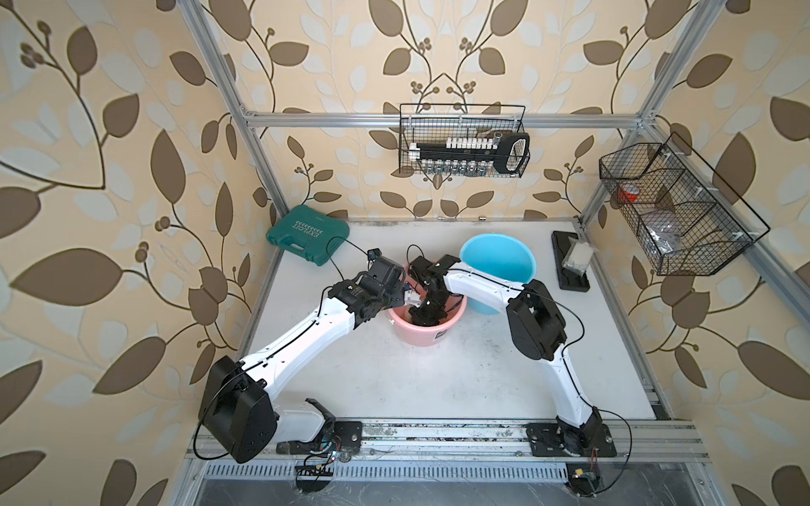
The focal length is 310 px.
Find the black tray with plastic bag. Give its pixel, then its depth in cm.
(573, 256), 104.0 cm
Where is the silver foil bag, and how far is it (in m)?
(667, 238), 0.734 m
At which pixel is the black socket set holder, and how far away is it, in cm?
(508, 152), 85.3 cm
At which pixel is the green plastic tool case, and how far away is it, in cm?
(312, 231), 112.3 cm
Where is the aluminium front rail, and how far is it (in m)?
(385, 442), 0.756 m
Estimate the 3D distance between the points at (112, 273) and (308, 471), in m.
0.59
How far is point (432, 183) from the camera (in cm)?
113.7
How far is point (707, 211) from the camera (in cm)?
69.8
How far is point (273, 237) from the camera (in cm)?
110.9
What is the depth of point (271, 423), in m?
0.44
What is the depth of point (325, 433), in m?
0.66
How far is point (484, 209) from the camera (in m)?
1.24
